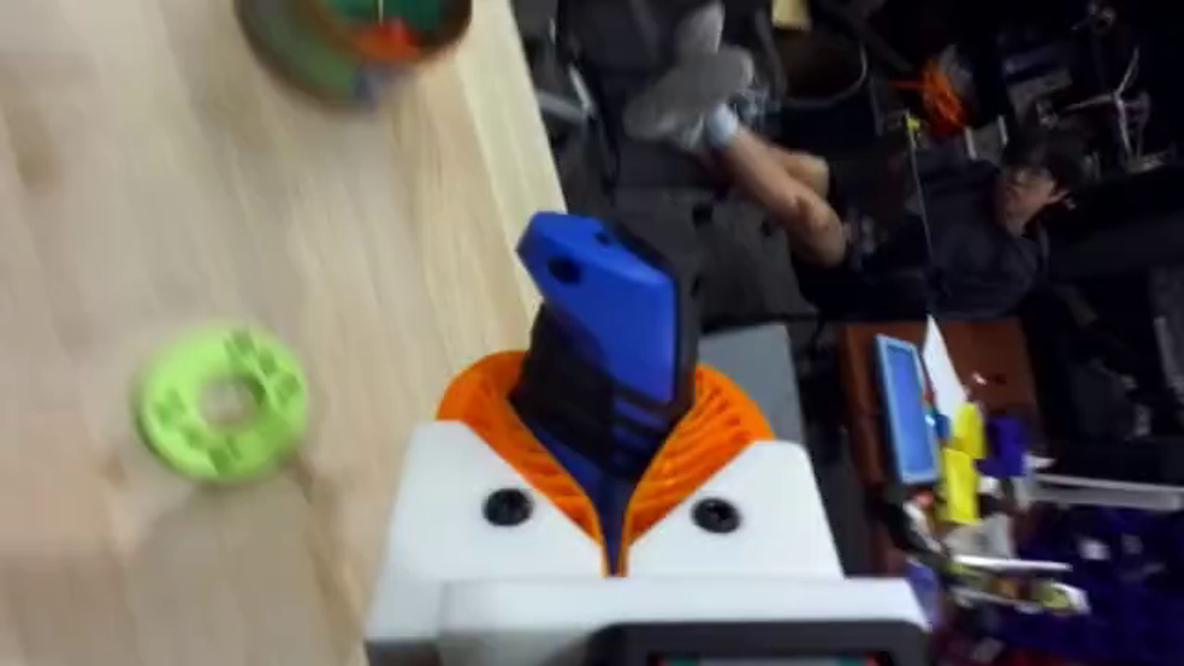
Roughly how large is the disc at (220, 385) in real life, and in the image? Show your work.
True size ≈ 9.2 cm
Edges: (220, 326), (220, 483)
Size in the image = 483 − 326 = 157 px
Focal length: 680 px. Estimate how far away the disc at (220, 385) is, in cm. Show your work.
Distance = focal length × true size / size in the image = 680 × 9.2 / 157 = 39.8 cm
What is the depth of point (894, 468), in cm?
138.9
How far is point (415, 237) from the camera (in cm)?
51.3
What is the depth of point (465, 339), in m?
0.533
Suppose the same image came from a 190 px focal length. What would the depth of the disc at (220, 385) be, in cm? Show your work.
Distance = focal length × true size / size in the image = 190 × 9.2 / 157 = 11.1 cm
